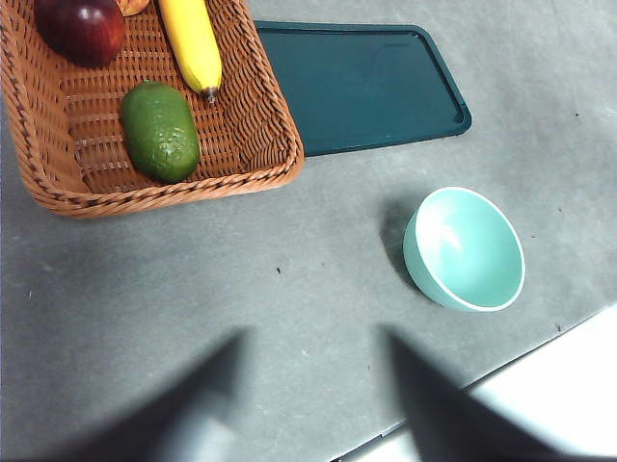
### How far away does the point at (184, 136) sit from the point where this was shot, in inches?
Maybe 12.7 in.

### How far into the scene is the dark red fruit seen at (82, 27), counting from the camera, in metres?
Approximately 0.327 m.

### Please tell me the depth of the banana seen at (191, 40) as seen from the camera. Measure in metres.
Somewhere near 0.375 m.

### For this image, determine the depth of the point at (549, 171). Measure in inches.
22.9 in or so.

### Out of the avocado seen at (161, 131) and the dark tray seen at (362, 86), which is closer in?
The avocado, it seems.

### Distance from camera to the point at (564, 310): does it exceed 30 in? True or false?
false

